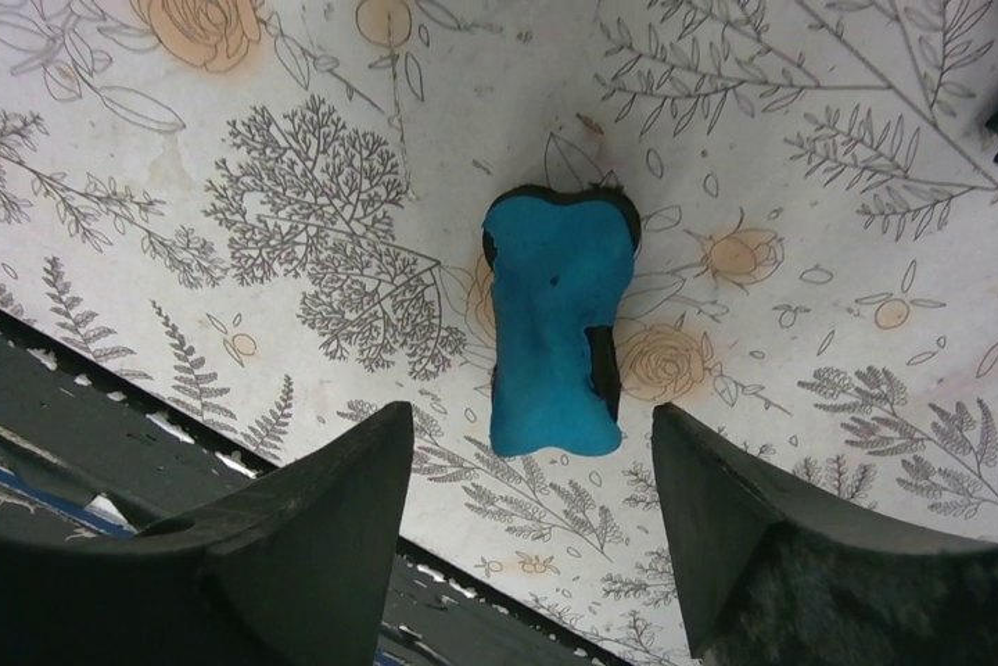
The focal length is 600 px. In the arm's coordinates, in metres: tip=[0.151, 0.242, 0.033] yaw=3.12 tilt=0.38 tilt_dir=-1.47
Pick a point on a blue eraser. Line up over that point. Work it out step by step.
Blue eraser: pixel (552, 325)
Going straight down, the gripper lands at: (531, 394)
Offset right in the image: about 0.006 m
Offset up in the image: about 0.019 m
Image right, in the arm's axes = (cos(yaw), sin(yaw)) = (cos(3.12), sin(3.12)) = (-1.000, 0.022)
Image up, in the arm's axes = (-sin(yaw), cos(yaw)) = (-0.022, -1.000)
Move = offset right * image right + offset up * image up = 0.006 * (-1.000, 0.022) + 0.019 * (-0.022, -1.000) = (-0.006, -0.019) m
Target = tip + move = (0.151, 0.242) + (-0.006, -0.019) = (0.145, 0.223) m
Length of the move = sqrt((-0.006)^2 + (-0.019)^2) = 0.01992 m
Lined up before moving (within 0.02 m)? 0.01992 < 0.02, so yes
